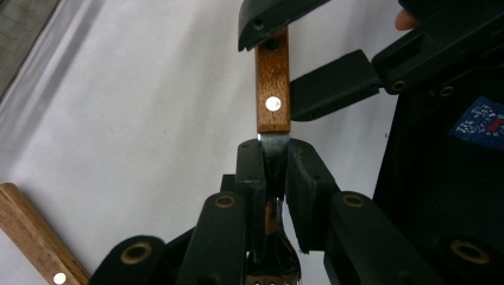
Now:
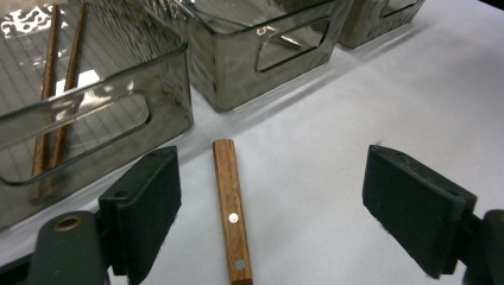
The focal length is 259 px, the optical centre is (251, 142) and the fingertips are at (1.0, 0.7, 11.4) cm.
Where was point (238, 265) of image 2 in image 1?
out of view
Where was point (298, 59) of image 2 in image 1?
out of view
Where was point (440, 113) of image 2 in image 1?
out of view
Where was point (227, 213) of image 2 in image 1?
[50, 276]
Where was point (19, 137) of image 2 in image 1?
out of view
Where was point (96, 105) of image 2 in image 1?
out of view
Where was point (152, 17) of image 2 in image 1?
out of view
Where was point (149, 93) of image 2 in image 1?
out of view
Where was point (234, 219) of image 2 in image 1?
[61, 279]
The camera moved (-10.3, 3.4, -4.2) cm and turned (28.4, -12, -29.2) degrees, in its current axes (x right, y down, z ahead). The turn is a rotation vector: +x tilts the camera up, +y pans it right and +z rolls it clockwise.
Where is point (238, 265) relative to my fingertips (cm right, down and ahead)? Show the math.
In image 1: out of view, so can't triangulate
Estimated depth ≈ 14.8 cm
Right of the camera = (x − centre x) × depth ÷ focal length = (238 − 251) × 14.8 ÷ 259 = -0.7 cm
Down from the camera = (y − centre y) × depth ÷ focal length = (265 − 142) × 14.8 ÷ 259 = 7.0 cm
From the fingertips = (right, down, depth) − fingertips = (-0.7, 7.0, 14.8) − (1.0, 0.7, 11.4) = (-1.7, 6.3, 3.4) cm
Is that point where the fingertips would close? no
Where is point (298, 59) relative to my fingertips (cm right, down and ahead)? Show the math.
In image 1: out of view, so can't triangulate
Estimated depth ≈ 23.9 cm
Right of the camera = (x − centre x) × depth ÷ focal length = (298 − 251) × 23.9 ÷ 259 = 4.3 cm
Down from the camera = (y − centre y) × depth ÷ focal length = (59 − 142) × 23.9 ÷ 259 = -7.7 cm
From the fingertips = (right, down, depth) − fingertips = (4.3, -7.7, 23.9) − (1.0, 0.7, 11.4) = (3.3, -8.4, 12.5) cm
Is that point where the fingertips would close? no
